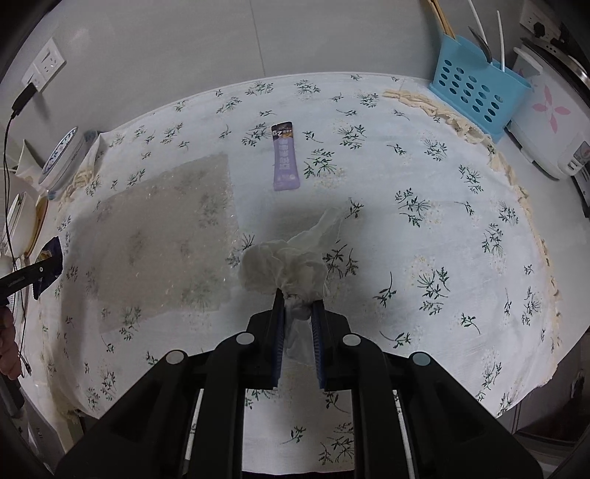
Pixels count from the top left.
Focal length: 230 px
Looking at this photo, is pixel (296, 177) or pixel (258, 334) farther from where the picture was taken? That's pixel (296, 177).
How far does pixel (465, 352) lie from the point of view of this shot? Roughly is fine. I'd say 0.15 m.
If I'm looking through this camera, how far away is pixel (124, 252)? Roughly is fine. Around 0.22 m.
Is pixel (213, 183) at less than 0.1 m from the camera? Return a boolean. false
